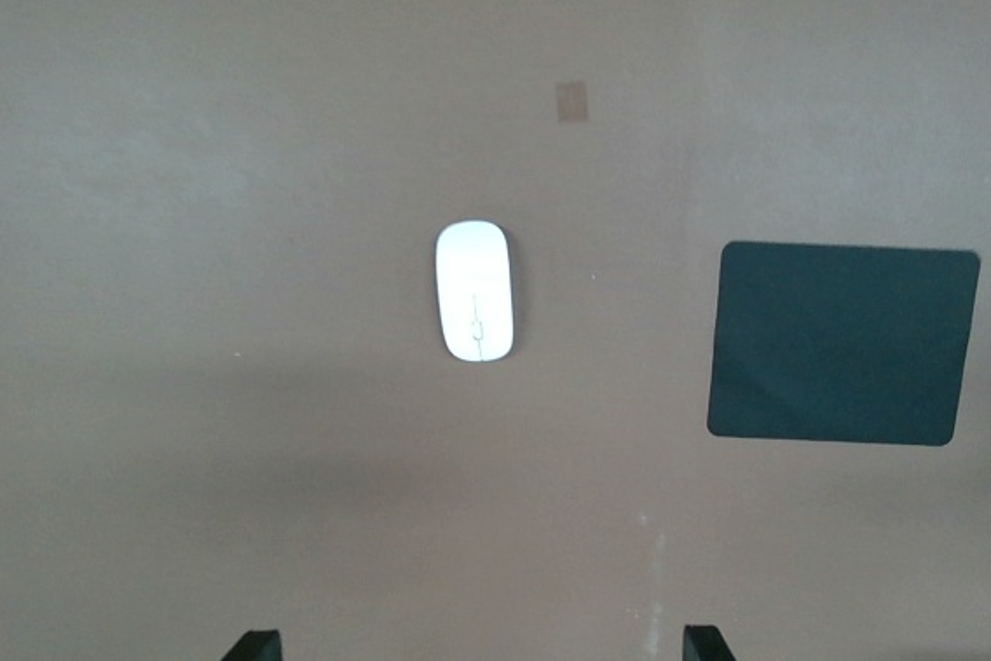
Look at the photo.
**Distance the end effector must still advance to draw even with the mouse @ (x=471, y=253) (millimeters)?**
391

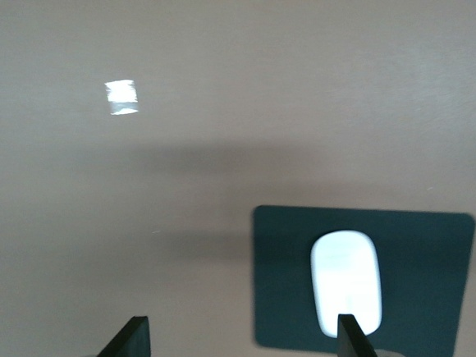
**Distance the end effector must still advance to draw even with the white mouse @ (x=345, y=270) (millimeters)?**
131

